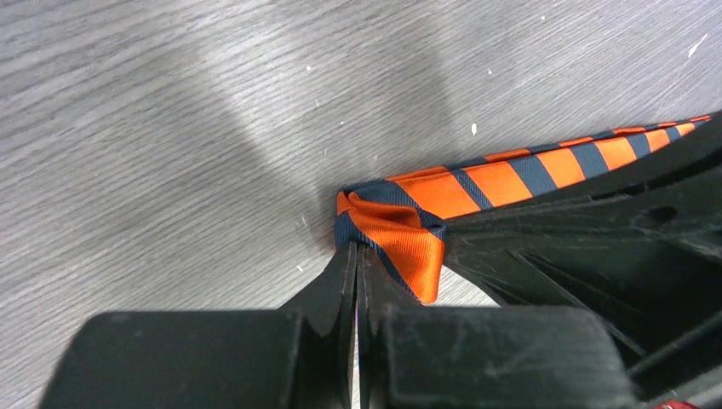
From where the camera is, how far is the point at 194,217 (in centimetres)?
13.8

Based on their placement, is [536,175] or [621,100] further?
[621,100]

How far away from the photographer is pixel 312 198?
160 millimetres

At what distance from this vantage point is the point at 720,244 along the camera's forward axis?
0.087m

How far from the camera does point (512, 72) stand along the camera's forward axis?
19.7 cm

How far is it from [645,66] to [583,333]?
0.311m

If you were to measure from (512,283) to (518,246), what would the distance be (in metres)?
0.018

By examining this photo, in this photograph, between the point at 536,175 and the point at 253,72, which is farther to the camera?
the point at 536,175

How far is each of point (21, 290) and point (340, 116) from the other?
4.94 inches

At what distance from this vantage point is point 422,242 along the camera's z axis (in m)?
0.142

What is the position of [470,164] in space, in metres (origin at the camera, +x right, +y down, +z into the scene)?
(0.059, -0.022, 0.198)

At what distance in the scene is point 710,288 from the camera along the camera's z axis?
0.096 meters

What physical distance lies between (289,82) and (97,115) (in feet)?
0.209

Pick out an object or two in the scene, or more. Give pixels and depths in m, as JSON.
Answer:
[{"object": "small curl", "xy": [400, 231], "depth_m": 0.141}]

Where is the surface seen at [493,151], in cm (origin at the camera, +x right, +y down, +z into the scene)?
(7.5, -3.0, 20.7)

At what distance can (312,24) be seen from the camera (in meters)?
0.138

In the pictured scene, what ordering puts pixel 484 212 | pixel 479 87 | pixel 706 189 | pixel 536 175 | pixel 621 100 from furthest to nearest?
pixel 621 100, pixel 536 175, pixel 479 87, pixel 484 212, pixel 706 189

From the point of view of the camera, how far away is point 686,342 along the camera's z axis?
3.86 inches
